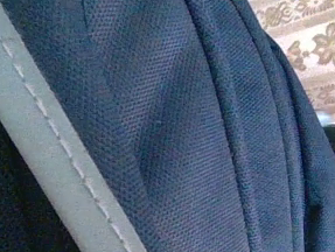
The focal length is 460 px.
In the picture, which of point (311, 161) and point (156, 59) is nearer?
point (156, 59)

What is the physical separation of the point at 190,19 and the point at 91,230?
0.074 metres

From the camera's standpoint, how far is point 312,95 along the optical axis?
740 millimetres

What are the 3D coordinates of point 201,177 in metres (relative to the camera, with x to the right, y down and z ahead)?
(0.008, 0.012, 0.107)

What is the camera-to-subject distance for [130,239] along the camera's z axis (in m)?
0.069

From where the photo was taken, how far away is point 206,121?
11.4 cm

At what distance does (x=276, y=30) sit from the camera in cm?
74.1

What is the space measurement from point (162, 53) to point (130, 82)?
0.56 inches

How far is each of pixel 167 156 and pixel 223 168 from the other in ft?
0.061

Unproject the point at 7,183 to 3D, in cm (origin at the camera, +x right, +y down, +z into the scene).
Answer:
(-3.3, 1.2, 9.2)

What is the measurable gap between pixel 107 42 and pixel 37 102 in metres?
0.037

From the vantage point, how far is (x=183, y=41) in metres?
0.119

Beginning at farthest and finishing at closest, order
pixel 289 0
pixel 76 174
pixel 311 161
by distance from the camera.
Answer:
pixel 289 0
pixel 311 161
pixel 76 174

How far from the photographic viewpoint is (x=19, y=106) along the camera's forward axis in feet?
0.227

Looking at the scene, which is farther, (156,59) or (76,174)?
(156,59)

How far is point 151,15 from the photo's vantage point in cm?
11.5

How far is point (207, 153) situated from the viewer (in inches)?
4.37
